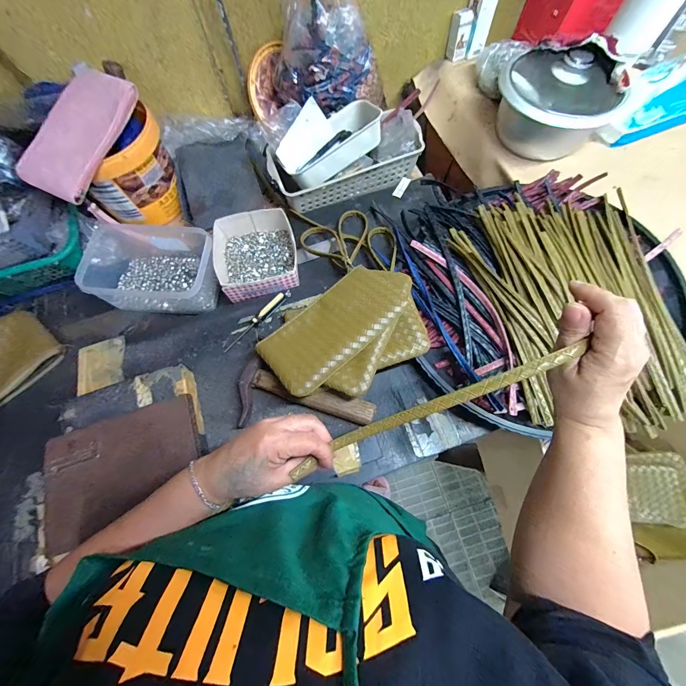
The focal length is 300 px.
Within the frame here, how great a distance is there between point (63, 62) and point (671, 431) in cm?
138.2

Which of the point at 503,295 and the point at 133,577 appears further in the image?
the point at 503,295

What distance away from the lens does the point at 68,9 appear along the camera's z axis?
0.46 metres

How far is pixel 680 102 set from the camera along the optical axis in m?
0.59

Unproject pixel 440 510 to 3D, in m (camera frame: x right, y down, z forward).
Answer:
(0.353, 0.610, 1.102)

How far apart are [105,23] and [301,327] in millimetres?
587

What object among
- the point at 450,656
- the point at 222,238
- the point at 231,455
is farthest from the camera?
the point at 222,238

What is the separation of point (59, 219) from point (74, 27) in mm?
295

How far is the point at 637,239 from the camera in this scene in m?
0.50

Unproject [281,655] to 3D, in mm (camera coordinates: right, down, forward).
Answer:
(-33, 169, 164)

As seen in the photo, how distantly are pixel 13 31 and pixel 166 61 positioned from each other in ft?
0.67

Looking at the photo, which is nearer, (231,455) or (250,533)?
(250,533)

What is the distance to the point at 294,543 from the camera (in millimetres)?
228

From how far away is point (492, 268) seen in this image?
0.49 metres

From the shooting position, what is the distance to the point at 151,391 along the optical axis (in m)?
0.42

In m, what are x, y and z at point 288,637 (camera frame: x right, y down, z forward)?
(-0.031, 0.167, 0.172)

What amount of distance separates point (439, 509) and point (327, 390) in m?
0.94

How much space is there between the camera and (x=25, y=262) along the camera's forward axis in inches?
20.10

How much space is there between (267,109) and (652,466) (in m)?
1.05

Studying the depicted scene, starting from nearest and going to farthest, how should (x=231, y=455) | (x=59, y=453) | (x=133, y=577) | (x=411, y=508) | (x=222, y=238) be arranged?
(x=133, y=577) → (x=231, y=455) → (x=59, y=453) → (x=222, y=238) → (x=411, y=508)

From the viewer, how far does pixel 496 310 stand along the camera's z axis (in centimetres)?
47.1

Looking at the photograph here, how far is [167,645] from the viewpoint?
162 mm
